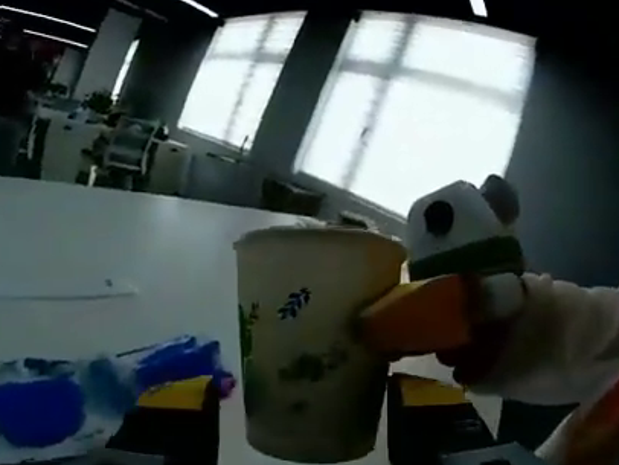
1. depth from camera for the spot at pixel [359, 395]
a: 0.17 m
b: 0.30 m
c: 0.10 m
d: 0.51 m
c
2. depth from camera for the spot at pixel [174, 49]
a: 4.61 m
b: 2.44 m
a
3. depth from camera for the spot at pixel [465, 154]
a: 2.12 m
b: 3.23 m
a
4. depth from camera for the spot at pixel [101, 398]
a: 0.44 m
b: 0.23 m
b
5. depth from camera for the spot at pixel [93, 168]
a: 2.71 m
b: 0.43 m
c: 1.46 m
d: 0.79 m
a
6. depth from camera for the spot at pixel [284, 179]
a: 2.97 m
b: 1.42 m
a
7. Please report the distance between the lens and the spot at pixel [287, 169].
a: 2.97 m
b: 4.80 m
a
